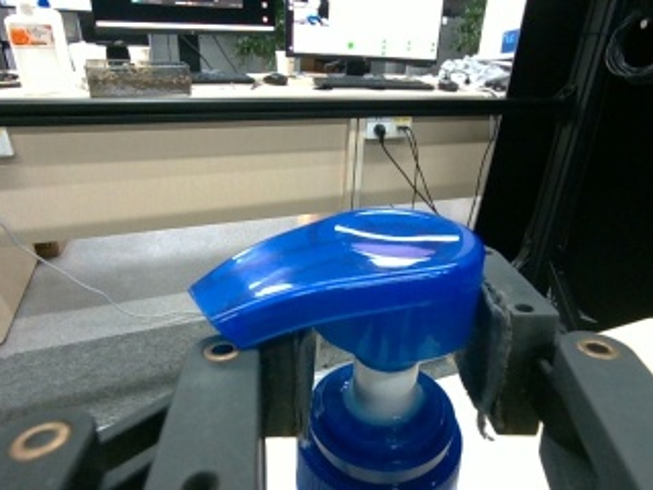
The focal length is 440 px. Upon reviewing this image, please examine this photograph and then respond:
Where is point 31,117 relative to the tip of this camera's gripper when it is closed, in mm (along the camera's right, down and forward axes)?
(-506, -221, 644)

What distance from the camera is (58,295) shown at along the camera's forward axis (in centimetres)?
166.4

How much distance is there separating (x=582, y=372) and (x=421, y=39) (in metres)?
1.869

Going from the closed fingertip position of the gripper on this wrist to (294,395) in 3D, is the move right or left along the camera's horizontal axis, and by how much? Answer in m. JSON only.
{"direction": "left", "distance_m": 0.021}

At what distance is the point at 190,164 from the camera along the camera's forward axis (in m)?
1.383

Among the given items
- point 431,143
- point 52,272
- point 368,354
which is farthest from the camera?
point 52,272

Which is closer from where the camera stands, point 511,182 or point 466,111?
point 466,111

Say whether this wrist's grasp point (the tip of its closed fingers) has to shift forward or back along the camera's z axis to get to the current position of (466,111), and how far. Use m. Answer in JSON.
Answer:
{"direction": "forward", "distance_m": 0.944}

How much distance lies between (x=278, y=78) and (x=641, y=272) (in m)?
1.272

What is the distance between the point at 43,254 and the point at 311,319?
2.163m

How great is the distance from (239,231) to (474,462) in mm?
1968

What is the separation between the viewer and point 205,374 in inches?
2.69

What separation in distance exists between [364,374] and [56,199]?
1432mm

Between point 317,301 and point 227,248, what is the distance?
6.733ft

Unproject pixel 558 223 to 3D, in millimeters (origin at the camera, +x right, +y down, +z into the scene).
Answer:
(706, -65, 1313)

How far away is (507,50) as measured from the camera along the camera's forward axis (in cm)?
206.3

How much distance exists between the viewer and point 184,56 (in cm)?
169.3

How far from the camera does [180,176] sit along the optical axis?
1387 mm

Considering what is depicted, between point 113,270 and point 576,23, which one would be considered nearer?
point 576,23

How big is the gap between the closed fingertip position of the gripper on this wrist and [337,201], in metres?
1.541

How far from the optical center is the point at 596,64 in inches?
43.13

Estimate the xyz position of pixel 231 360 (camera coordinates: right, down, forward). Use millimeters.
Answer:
(-15, 18, 71)

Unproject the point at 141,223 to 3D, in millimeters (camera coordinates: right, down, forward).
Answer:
(-575, -67, 1408)

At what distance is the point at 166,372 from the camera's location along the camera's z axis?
1.348 metres

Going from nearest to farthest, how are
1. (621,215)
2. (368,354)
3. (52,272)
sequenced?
1. (368,354)
2. (621,215)
3. (52,272)

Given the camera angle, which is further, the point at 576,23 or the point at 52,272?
the point at 52,272

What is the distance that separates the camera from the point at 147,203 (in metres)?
1.386
